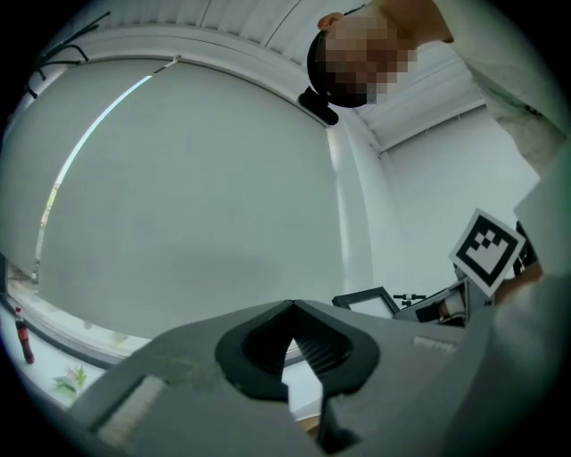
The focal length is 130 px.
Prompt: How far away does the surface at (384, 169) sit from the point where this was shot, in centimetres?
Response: ~156.2 cm

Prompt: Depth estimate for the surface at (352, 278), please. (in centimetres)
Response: ~82.5 cm

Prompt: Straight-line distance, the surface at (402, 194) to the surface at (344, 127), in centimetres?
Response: ~107.5 cm

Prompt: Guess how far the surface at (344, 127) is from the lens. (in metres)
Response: ~1.113 m

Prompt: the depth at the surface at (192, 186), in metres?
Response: ~0.491 m

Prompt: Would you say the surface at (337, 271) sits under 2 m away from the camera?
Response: Yes

